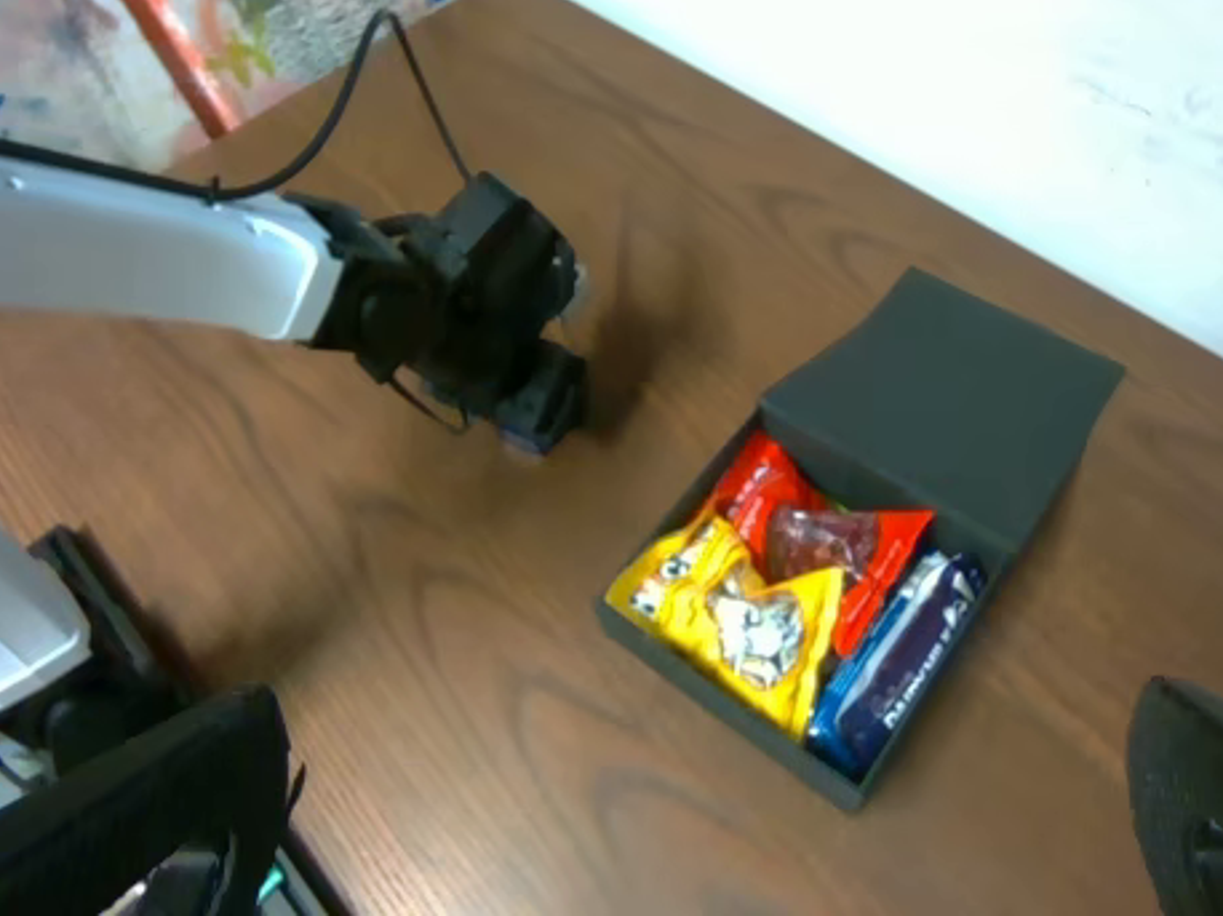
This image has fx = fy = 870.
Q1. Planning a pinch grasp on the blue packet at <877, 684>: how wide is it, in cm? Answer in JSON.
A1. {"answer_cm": 4.2}

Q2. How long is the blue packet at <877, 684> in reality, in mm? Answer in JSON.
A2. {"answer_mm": 155}

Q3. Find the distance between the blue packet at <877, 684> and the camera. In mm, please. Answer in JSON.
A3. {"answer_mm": 516}

